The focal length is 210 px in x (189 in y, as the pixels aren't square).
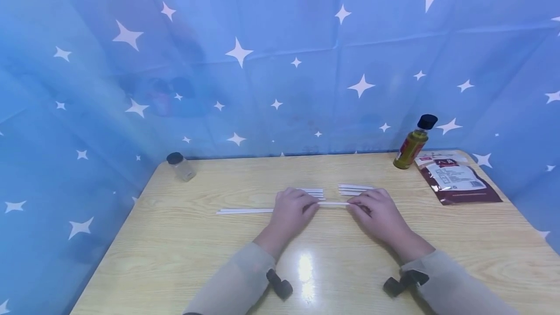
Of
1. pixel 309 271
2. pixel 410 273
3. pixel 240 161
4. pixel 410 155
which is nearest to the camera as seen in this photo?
pixel 410 273

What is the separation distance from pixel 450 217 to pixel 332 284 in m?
0.331

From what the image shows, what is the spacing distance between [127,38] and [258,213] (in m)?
0.531

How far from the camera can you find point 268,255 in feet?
1.390

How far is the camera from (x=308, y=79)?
498mm

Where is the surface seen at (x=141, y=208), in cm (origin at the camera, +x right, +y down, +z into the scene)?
(-38.6, 16.5, 60.3)

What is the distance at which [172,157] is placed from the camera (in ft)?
1.985

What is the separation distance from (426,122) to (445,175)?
0.184 meters

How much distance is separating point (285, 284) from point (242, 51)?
53.6 cm

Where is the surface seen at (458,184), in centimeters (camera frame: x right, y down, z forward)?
(47.2, 7.7, 52.7)

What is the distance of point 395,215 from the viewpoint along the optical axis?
1.448 feet

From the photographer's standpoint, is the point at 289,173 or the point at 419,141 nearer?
the point at 419,141

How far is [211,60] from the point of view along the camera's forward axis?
46.8cm

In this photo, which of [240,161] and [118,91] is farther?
[240,161]

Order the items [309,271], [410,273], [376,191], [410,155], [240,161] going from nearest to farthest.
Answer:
[410,273] < [309,271] < [376,191] < [410,155] < [240,161]

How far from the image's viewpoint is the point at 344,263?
17.28 inches

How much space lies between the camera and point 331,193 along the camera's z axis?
57.1 cm

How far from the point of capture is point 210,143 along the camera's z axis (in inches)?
26.33

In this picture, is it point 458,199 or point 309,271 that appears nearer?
point 309,271

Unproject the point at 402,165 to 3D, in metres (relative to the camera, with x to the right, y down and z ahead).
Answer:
(0.367, 0.026, 0.592)

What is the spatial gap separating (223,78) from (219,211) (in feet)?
1.263

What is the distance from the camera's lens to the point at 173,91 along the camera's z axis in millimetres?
546

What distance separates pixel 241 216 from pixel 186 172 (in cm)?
24.0
